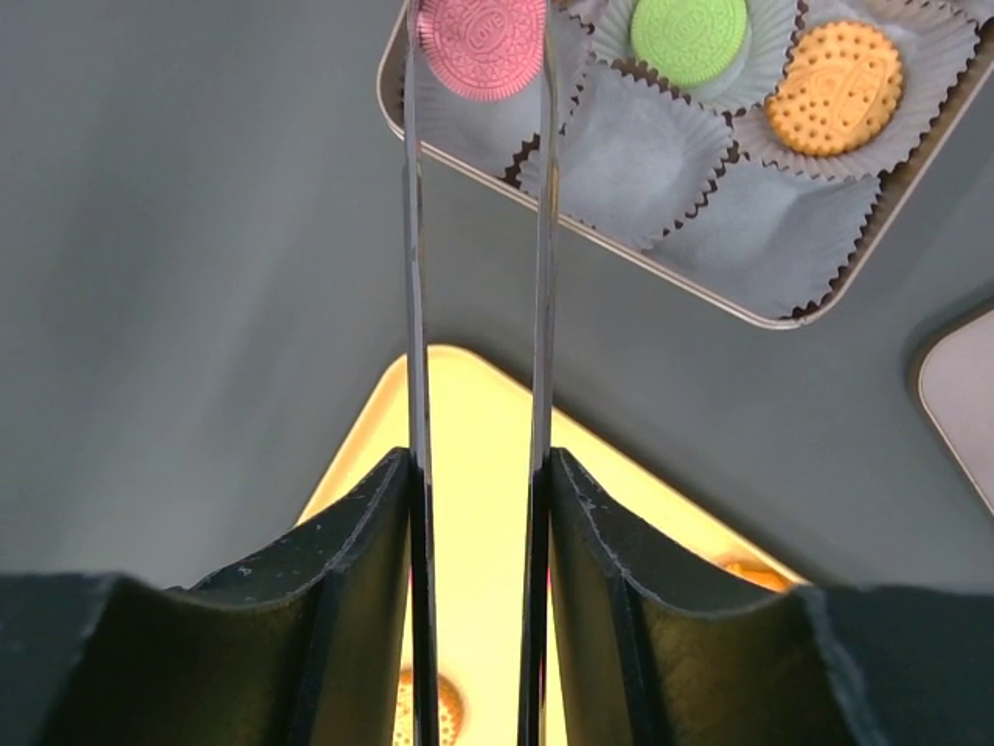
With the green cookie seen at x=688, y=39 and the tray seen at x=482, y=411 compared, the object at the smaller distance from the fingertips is the tray.
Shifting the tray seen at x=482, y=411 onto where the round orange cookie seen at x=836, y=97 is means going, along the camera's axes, 136 millimeters to the right, 122 millimeters up and 66 millimeters back.
